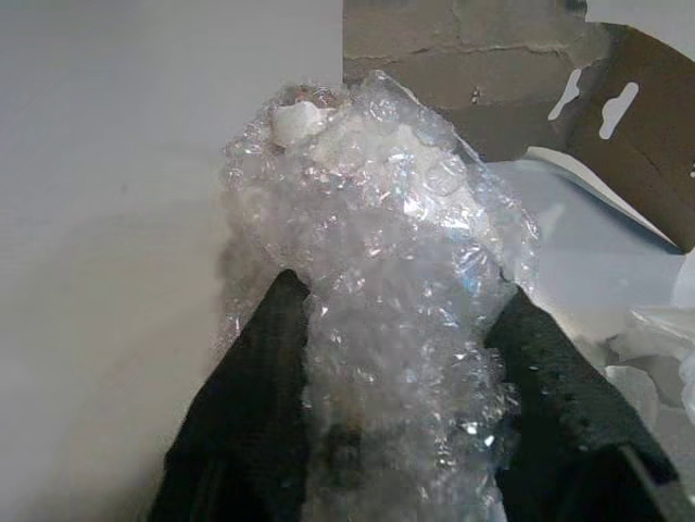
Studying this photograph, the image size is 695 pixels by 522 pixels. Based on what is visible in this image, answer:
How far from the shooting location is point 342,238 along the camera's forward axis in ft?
0.257

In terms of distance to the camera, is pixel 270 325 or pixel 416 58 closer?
pixel 270 325

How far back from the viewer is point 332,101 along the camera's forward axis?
97 mm

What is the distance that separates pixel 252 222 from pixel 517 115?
11.1 centimetres

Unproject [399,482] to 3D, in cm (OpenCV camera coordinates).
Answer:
(0.7, 3.2, 6.4)

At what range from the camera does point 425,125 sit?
0.318 feet

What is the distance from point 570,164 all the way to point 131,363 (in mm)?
176

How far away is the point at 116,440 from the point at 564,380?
0.102m

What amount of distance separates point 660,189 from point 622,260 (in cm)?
2.8

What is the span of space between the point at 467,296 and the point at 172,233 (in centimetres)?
12.0

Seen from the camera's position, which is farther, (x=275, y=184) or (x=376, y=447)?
(x=275, y=184)

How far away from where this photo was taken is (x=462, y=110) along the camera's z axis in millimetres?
157

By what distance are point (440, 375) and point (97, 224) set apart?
0.146 m

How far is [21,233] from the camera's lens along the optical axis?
15.9 cm

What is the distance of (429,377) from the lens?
0.066 meters

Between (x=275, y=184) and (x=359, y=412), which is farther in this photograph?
(x=275, y=184)

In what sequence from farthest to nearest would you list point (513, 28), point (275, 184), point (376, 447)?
1. point (513, 28)
2. point (275, 184)
3. point (376, 447)

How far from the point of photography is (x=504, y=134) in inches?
6.52

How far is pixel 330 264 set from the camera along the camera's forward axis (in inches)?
3.02

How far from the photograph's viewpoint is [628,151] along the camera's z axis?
155 millimetres

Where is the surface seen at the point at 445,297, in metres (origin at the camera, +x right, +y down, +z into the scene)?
(0.015, 0.006, 0.072)

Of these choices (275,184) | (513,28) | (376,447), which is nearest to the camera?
(376,447)

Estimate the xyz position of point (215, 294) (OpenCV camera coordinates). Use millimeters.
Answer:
(-43, 10, 137)
